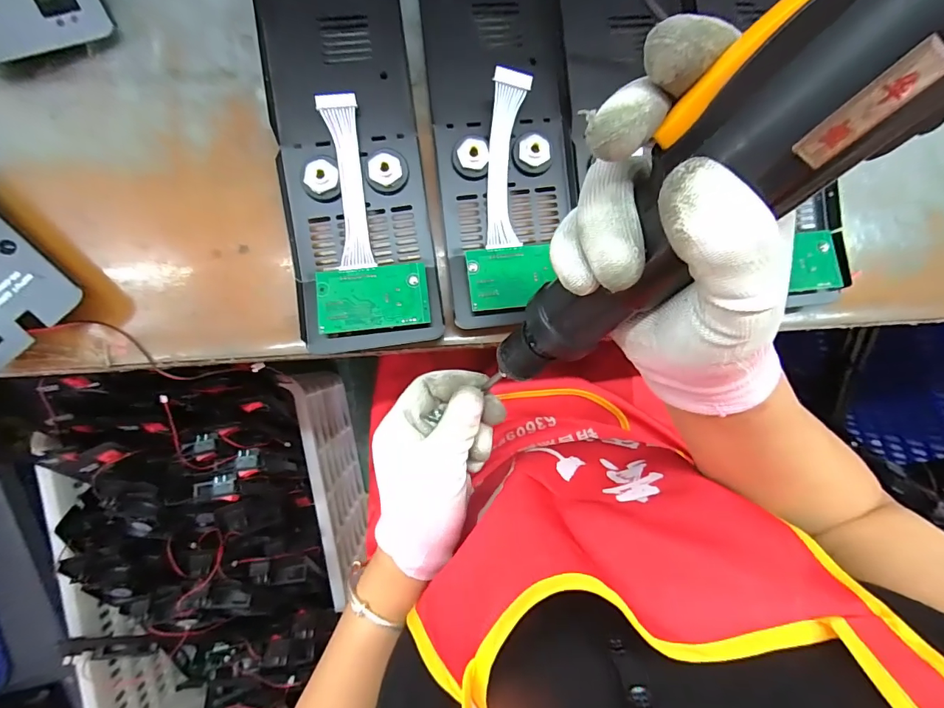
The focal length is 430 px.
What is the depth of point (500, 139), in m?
0.297
